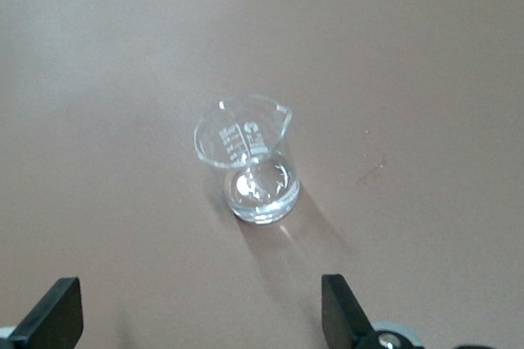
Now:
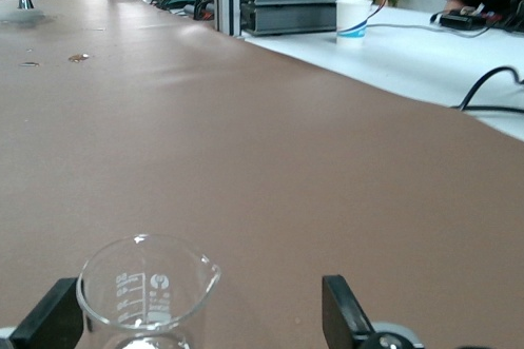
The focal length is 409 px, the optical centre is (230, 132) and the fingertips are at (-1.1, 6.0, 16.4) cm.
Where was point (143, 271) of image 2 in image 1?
[236, 124]
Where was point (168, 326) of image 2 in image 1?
[266, 155]
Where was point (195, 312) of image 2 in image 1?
[280, 144]
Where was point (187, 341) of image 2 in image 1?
[281, 162]
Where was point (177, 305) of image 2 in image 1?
[268, 140]
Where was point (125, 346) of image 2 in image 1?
[240, 174]
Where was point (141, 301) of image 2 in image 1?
[242, 143]
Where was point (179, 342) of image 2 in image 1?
[276, 165]
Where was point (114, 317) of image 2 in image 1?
[227, 158]
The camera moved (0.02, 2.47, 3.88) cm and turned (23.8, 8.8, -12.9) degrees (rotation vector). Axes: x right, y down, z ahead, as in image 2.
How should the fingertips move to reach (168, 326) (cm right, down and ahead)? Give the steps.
Match in image 1: (266, 155)
Lens distortion: small, but the shift is too small to rely on once the turn is undone
Depth by eye ≈ 16.6 cm
Right of the camera = (x - centre x) · depth / focal length = (168 - 230) · 16.6 / 409 = -2.5 cm
Down from the camera = (y - centre y) · depth / focal length = (326 - 132) · 16.6 / 409 = 7.9 cm
From the fingertips = (right, down, depth) - fingertips = (-2.5, 7.9, 16.6) - (-1.1, 6.0, 16.4) = (-1.4, 1.9, 0.2) cm
Between the fingers? no
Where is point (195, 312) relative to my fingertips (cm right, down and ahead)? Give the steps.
Match in image 1: (280, 144)
Lens distortion: small, but the shift is too small to rely on once the turn is undone
Depth by eye ≈ 17.5 cm
Right of the camera = (x - centre x) · depth / focal length = (195 - 230) · 17.5 / 409 = -1.5 cm
Down from the camera = (y - centre y) · depth / focal length = (312 - 132) · 17.5 / 409 = 7.7 cm
From the fingertips = (right, down, depth) - fingertips = (-1.5, 7.7, 17.5) - (-1.1, 6.0, 16.4) = (-0.4, 1.7, 1.1) cm
Between the fingers? no
